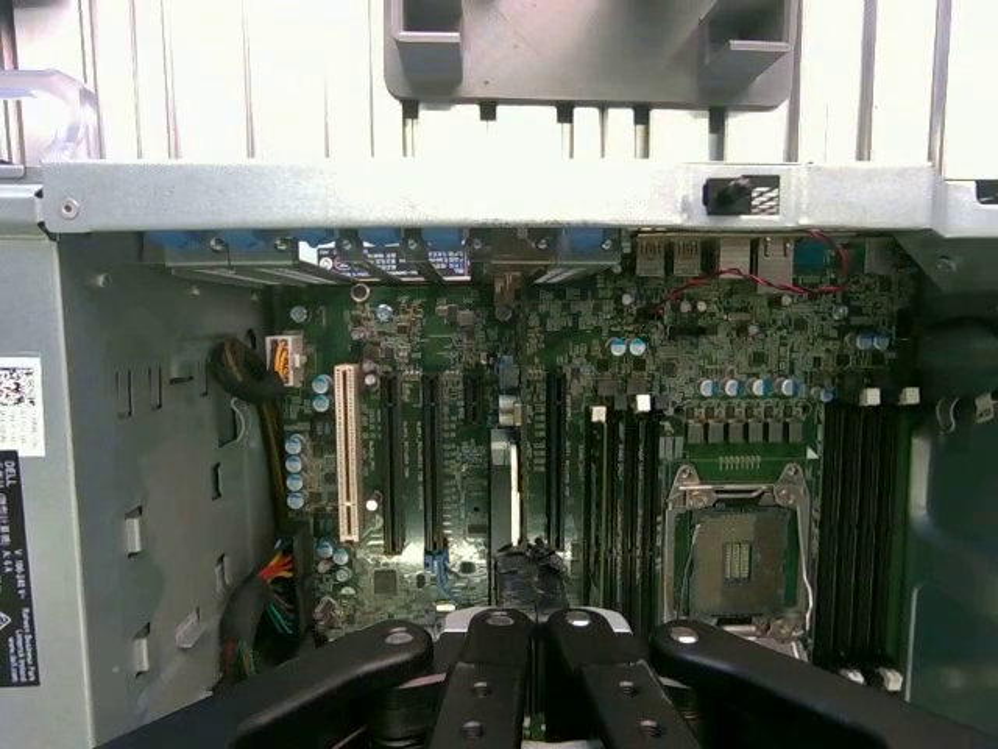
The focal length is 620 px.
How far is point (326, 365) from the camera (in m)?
0.302
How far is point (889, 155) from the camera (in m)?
0.323
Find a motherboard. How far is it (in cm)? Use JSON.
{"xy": [615, 425], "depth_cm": 30.5}
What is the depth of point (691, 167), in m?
0.153
